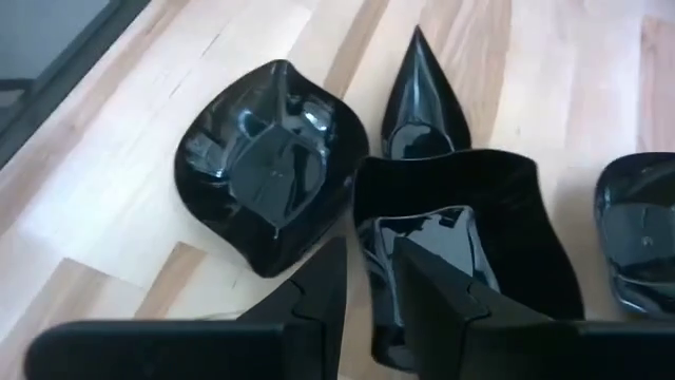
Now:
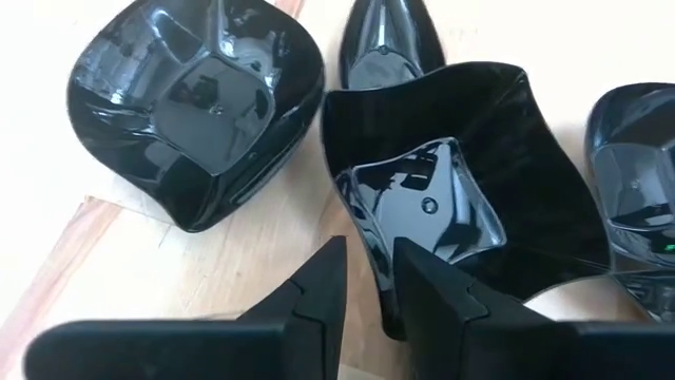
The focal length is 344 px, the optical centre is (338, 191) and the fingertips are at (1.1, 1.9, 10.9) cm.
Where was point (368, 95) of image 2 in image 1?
[400, 164]
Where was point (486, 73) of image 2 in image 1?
[499, 159]
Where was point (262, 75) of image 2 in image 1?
[319, 148]
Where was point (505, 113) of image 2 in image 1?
[513, 193]
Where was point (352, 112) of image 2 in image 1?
[384, 176]
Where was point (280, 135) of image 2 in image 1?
[334, 199]
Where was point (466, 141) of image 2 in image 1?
[479, 211]
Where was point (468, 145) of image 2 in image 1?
[480, 214]
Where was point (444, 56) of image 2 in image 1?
[469, 130]
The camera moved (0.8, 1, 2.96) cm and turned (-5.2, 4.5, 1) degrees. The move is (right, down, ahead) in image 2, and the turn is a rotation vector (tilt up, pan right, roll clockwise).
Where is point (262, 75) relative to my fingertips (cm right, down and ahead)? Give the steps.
Match in image 1: (319, 148)
Lens distortion: small
With the camera's turn undone = (319, 148) rotated by (5.2, -4.5, -1) degrees = (290, 116)
Shift in y = 116 − 75 = 41 px
Pixels from centre = 116 − 191 = -75 px
Depth = (focal length × move down − pixels from centre × move ahead) ÷ shift = (344 × 1 − (-75) × 2.96) ÷ 41 = (344 − (-222)) ÷ 41 = 566 ÷ 41 = 13.8 cm
Right of the camera = (x − centre x) × depth ÷ focal length = (262 − 338) × 13.8 ÷ 344 = -3.0 cm
Down from the camera = (y − centre y) × depth ÷ focal length = (75 − 191) × 13.8 ÷ 344 = -4.7 cm
From the fingertips = (right, down, depth) − fingertips = (-3.0, -4.7, 13.8) − (1.1, 1.9, 10.9) = (-4.1, -6.6, 2.9) cm
Is that point where the fingertips would close? no
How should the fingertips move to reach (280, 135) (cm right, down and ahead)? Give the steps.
Match in image 1: (334, 199)
Lens distortion: small
With the camera's turn undone = (334, 199) rotated by (5.2, -4.5, -1) degrees = (307, 168)
Shift in y = 168 − 135 = 33 px
Pixels from centre = 168 − 191 = -23 px
Depth = (focal length × move down − pixels from centre × move ahead) ÷ shift = (344 × 1 − (-23) × 2.96) ÷ 33 = (344 − (-68.08)) ÷ 33 = 412.08 ÷ 33 = 12.5 cm
Right of the camera = (x − centre x) × depth ÷ focal length = (280 − 338) × 12.5 ÷ 344 = -2.1 cm
Down from the camera = (y − centre y) × depth ÷ focal length = (135 − 191) × 12.5 ÷ 344 = -2.0 cm
From the fingertips = (right, down, depth) − fingertips = (-2.1, -2.0, 12.5) − (1.1, 1.9, 10.9) = (-3.2, -3.9, 1.6) cm
Is that point where the fingertips would close? no
